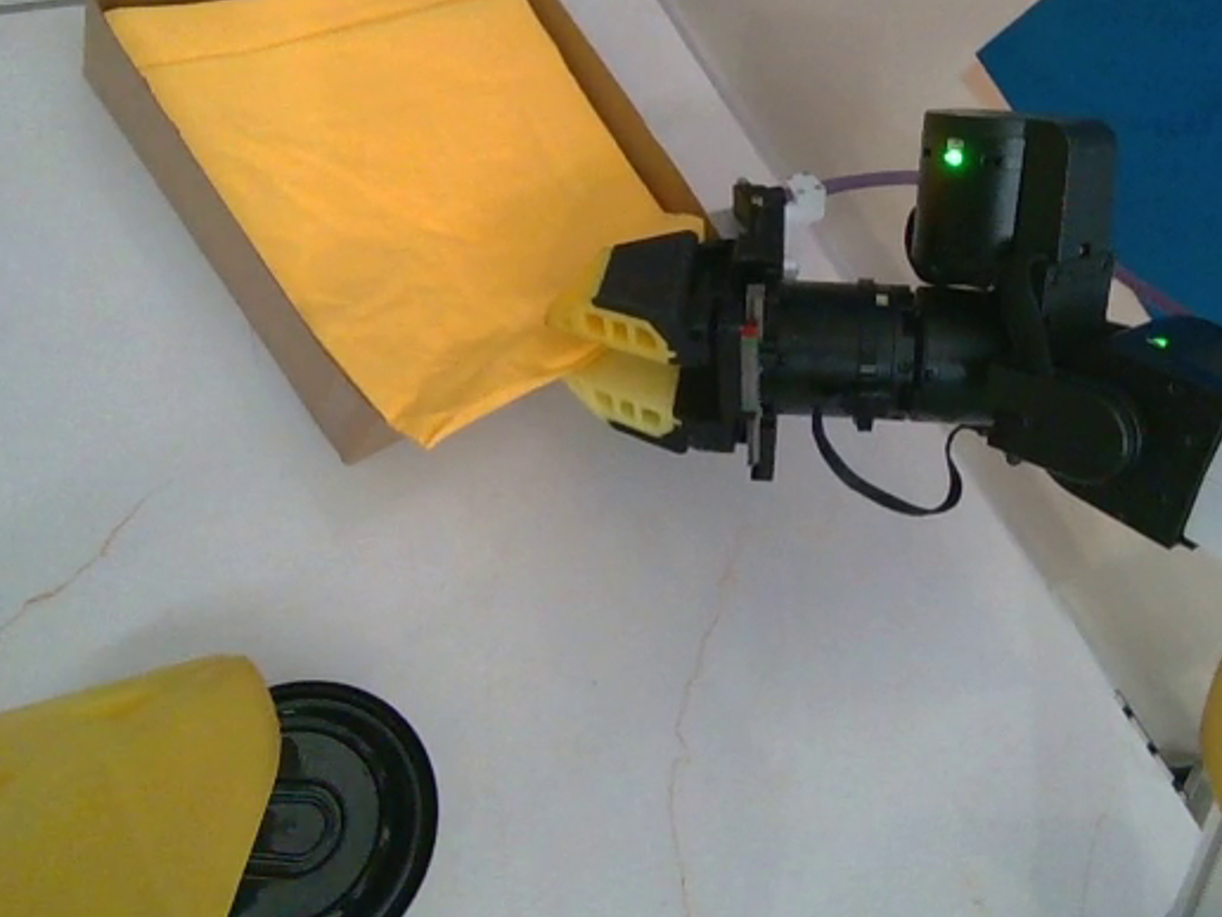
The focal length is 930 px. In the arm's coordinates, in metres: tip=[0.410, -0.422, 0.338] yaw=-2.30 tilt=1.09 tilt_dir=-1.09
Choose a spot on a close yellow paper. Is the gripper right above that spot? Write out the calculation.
Close yellow paper: pixel (413, 157)
Going straight down, the gripper lands at: (242, 842)
Gap right in the image ≈ 0.001 m
Gap up in the image ≈ 0.276 m
Image right, in the arm's axes = (cos(yaw), sin(yaw)) = (cos(-2.30), sin(-2.30)) = (-0.666, -0.746)
Image up, in the arm's axes = (-sin(yaw), cos(yaw)) = (0.746, -0.666)
Move = gap right · image right + gap up · image up = 0.001 · (-0.666, -0.746) + 0.276 · (0.746, -0.666) = (0.205, -0.185) m
Target = tip + move = (0.410, -0.422) + (0.205, -0.185) = (0.615, -0.607) m
Length of the move = √(0.205² + (-0.185)²) = 0.276 m
Lined up (within 0.02 m)? 0.276 ≥ 0.02, so no
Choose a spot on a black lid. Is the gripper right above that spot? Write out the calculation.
Black lid: pixel (349, 825)
Going straight down, the gripper lands at: (242, 842)
Gap right in the image ≈ 0.028 m
Gap up in the image ≈ 0.005 m
Image right, in the arm's axes = (cos(yaw), sin(yaw)) = (cos(-2.30), sin(-2.30)) = (-0.666, -0.746)
Image up, in the arm's axes = (-sin(yaw), cos(yaw)) = (0.746, -0.666)
Move = gap right · image right + gap up · image up = 0.028 · (-0.666, -0.746) + 0.005 · (0.746, -0.666) = (-0.015, -0.024) m
Target = tip + move = (0.410, -0.422) + (-0.015, -0.024) = (0.395, -0.446) m
Length of the move = √((-0.015)² + (-0.024)²) = 0.028 m
Lined up (within 0.02 m)? 0.028 ≥ 0.02, so no
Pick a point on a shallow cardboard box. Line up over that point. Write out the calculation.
Shallow cardboard box: pixel (354, 427)
Going straight down, the gripper lands at: (242, 842)
Gap right in the image ≈ 0.003 m
Gap up in the image ≈ 0.149 m
Image right, in the arm's axes = (cos(yaw), sin(yaw)) = (cos(-2.30), sin(-2.30)) = (-0.666, -0.746)
Image up, in the arm's axes = (-sin(yaw), cos(yaw)) = (0.746, -0.666)
Move = gap right · image right + gap up · image up = 0.003 · (-0.666, -0.746) + 0.149 · (0.746, -0.666) = (0.109, -0.101) m
Target = tip + move = (0.410, -0.422) + (0.109, -0.101) = (0.519, -0.523) m
Length of the move = √(0.109² + (-0.101)²) = 0.149 m
Lined up already (within 0.02 m)? 0.149 ≥ 0.02, so no
